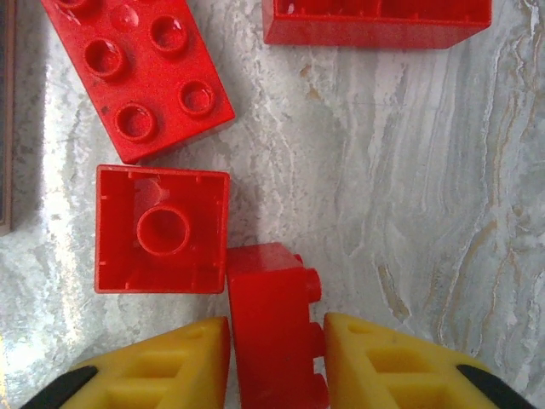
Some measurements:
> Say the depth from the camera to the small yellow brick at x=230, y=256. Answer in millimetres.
This photo doesn't show any small yellow brick.
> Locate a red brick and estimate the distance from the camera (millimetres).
x=263, y=290, 81 mm
